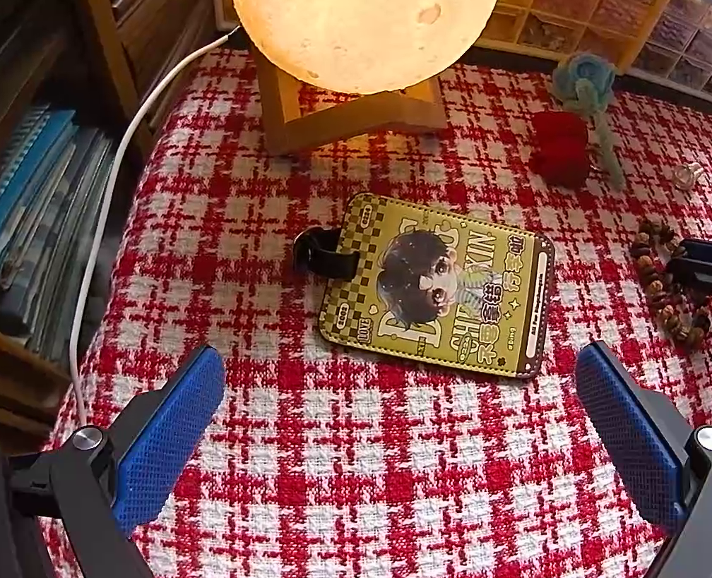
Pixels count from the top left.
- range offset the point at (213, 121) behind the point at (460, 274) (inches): 1.8
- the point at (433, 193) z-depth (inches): 8.8
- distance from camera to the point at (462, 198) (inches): 8.8
